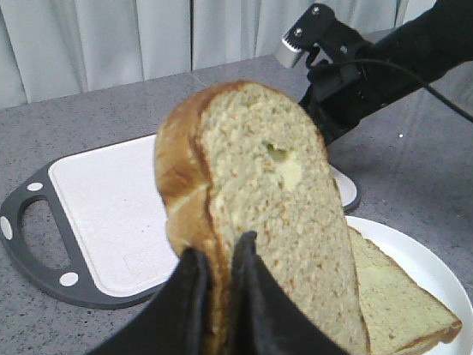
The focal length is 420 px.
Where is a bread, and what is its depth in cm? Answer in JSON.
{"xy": [408, 321], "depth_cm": 31.8}
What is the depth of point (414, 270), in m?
0.38
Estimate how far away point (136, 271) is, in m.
0.37
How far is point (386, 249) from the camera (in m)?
0.39
